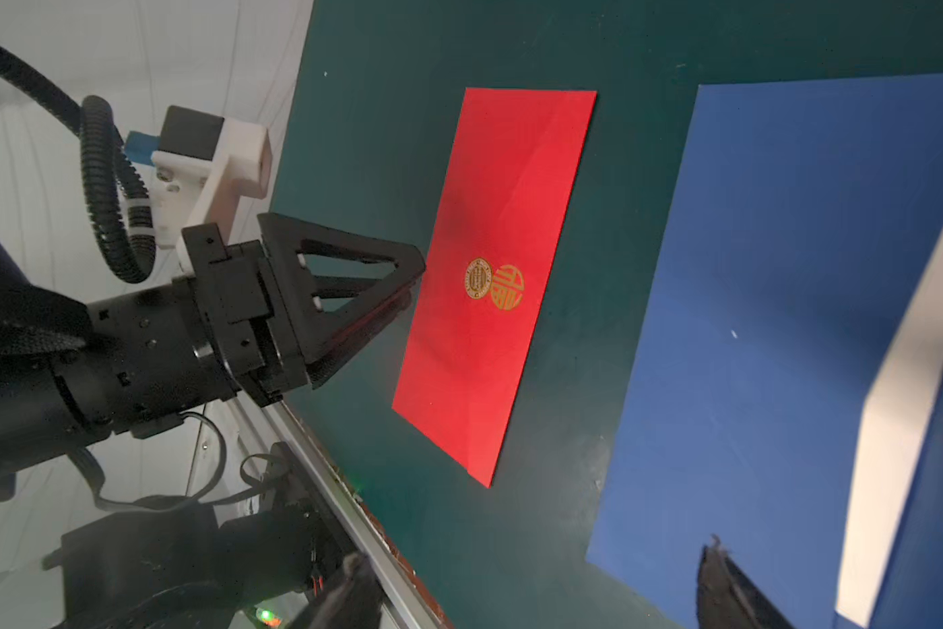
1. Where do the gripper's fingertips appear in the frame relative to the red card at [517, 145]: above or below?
below
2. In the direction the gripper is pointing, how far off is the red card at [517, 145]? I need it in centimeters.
roughly 22.4 cm
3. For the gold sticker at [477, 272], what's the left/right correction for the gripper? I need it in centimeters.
3.2 cm to the left
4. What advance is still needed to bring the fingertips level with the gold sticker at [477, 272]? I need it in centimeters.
roughly 20.7 cm
